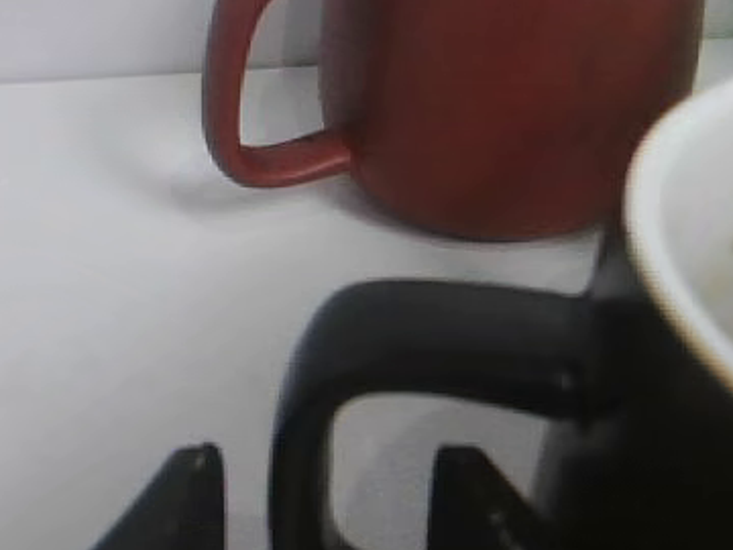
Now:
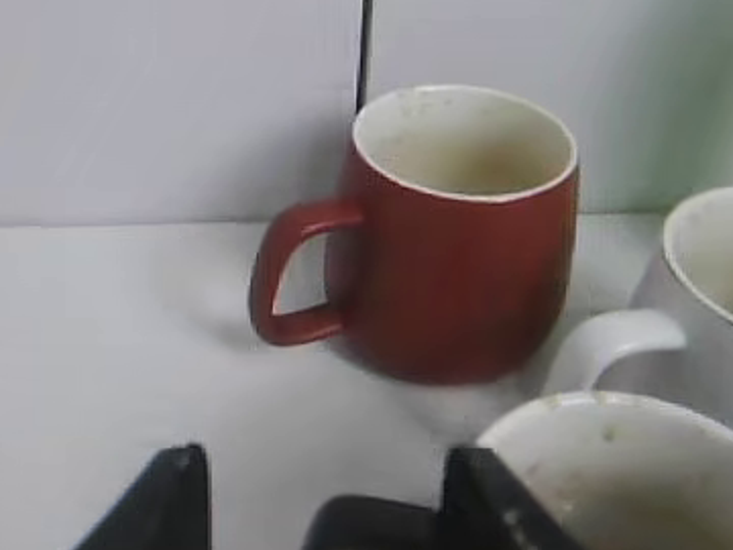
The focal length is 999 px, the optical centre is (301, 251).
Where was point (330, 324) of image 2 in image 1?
[333, 156]
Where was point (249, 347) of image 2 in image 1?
[216, 208]
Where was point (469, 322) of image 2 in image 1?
[551, 116]
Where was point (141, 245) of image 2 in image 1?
[66, 102]
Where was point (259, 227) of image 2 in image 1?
hidden
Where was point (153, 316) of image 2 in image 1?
[76, 180]
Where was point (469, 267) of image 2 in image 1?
[549, 12]
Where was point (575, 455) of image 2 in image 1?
out of view
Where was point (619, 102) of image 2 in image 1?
out of view
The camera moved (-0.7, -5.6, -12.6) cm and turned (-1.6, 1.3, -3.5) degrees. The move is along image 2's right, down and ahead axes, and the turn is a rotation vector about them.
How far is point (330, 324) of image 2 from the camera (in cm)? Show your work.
Same point in image 1: (333, 156)
Lens distortion: small
Without the rotation = (333, 156) rotated by (1.6, -1.3, 3.5) degrees = (317, 129)
Shift in y = 129 - 324 = -195 px
Pixels from centre = 129 - 251 = -122 px
Depth = (focal length × move down - pixels from centre × move ahead) / shift = (999 × (-5.6) - (-122) × (-12.6)) / (-195) = (-5594.4 - 1537.2) / (-195) = -7131.6 / (-195) = 36.6 cm
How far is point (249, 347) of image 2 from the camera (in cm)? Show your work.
Same point in image 1: (216, 208)
Lens distortion: small
Without the rotation = (216, 208) rotated by (1.6, -1.3, 3.5) degrees = (197, 174)
Shift in y = 174 - 347 = -173 px
Pixels from centre = 174 - 251 = -77 px
Depth = (focal length × move down - pixels from centre × move ahead) / shift = (999 × (-5.6) - (-77) × (-12.6)) / (-173) = (-5594.4 - 970.2) / (-173) = -6564.6 / (-173) = 37.9 cm
